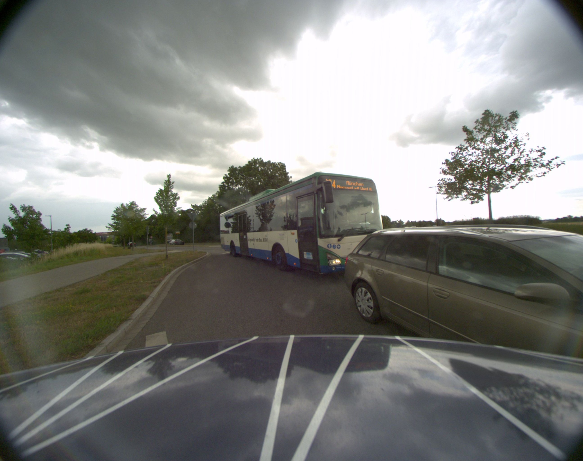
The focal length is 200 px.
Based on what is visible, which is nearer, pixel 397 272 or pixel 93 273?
pixel 397 272

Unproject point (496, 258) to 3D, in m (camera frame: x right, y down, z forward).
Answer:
(1.76, 0.22, 1.77)

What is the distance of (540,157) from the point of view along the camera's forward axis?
37.9ft

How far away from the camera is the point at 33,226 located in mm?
20138

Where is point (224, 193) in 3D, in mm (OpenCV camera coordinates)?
(-12282, -7009, 37097)

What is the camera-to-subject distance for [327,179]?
565 cm

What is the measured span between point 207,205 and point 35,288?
49185 millimetres

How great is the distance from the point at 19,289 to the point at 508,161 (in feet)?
76.7

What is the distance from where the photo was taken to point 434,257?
7.52 feet

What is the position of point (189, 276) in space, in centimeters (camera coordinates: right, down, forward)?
(-405, 172, 807)

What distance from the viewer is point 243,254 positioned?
1089 cm

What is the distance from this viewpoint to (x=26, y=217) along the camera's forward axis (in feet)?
65.4

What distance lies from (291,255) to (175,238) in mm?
65196

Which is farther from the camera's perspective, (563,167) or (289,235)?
(563,167)

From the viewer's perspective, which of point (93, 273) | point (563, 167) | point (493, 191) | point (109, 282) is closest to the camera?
point (109, 282)

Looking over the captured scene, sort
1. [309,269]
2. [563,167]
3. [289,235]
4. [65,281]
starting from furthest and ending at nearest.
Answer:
[563,167] > [65,281] > [289,235] > [309,269]

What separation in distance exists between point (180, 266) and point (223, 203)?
119 feet

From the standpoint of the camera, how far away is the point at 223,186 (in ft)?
138

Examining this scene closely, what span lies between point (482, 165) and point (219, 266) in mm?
16865

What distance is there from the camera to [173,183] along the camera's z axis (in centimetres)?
1289

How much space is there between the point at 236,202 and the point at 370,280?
34512mm

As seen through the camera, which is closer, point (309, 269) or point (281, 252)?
point (309, 269)

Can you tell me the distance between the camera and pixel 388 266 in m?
3.05
